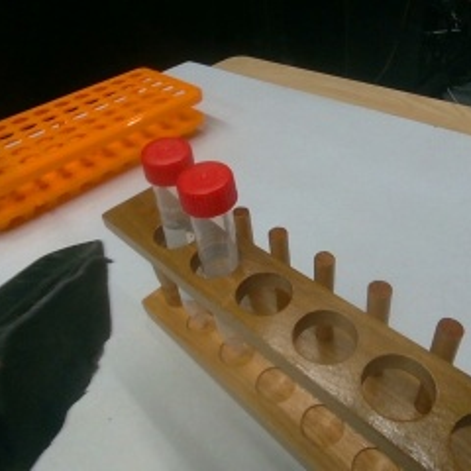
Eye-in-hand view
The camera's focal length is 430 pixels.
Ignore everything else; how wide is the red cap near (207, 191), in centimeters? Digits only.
2.0
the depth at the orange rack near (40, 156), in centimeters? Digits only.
36.5
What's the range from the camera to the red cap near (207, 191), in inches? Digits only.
5.7
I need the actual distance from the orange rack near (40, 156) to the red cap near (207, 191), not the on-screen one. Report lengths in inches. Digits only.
11.2
